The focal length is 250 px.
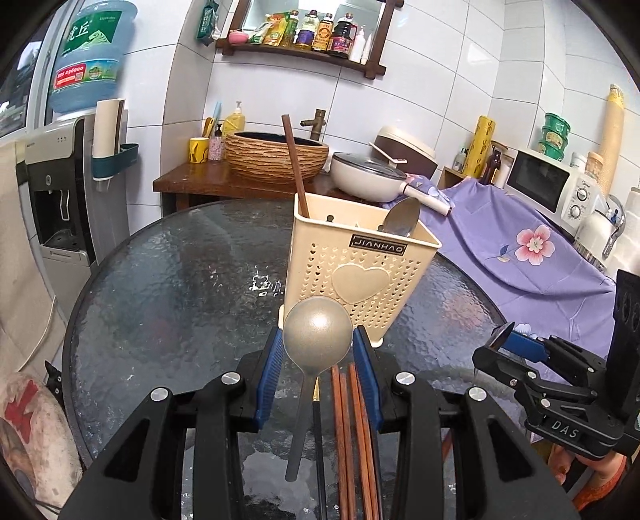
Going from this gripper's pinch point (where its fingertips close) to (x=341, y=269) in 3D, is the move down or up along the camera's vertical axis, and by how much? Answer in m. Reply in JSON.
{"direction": "up", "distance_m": 0.035}

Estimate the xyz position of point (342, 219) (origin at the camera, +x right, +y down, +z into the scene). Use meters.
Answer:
(0.025, -0.055, 0.265)

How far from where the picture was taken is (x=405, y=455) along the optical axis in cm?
4.7

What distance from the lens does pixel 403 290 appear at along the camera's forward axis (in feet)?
0.82

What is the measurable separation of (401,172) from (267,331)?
0.80 m

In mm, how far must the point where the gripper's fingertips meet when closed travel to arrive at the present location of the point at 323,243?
95

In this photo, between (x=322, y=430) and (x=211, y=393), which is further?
(x=322, y=430)

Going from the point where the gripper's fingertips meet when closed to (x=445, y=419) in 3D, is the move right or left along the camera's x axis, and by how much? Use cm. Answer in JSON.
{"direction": "right", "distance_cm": 4.2}

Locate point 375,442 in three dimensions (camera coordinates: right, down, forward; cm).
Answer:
(5.4, 16.8, 19.1)

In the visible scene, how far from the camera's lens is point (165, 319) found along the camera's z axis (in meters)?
0.26

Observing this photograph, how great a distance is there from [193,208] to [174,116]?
0.48m

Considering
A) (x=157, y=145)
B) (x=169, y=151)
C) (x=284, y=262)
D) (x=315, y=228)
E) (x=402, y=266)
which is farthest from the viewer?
(x=169, y=151)

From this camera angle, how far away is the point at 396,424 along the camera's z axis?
64 mm

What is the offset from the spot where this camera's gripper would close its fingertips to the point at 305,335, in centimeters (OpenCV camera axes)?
(-0.7, -0.3, -1.3)

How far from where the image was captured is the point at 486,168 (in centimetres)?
89.2

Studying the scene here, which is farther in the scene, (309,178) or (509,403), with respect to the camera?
(309,178)

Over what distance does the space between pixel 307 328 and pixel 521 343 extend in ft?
0.62

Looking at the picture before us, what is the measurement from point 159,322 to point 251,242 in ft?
0.79

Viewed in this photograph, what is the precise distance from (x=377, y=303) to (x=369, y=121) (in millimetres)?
1092

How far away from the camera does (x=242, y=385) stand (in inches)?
2.96

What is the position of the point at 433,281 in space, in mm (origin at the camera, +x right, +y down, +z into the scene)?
(239, 25, 481)

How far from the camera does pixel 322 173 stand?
3.448ft

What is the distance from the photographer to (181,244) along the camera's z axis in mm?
395

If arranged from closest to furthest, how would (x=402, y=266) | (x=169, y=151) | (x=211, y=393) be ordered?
(x=211, y=393)
(x=402, y=266)
(x=169, y=151)

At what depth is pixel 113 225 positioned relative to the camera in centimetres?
64.7

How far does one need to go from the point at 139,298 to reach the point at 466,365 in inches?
18.83

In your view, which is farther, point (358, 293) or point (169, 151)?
point (169, 151)
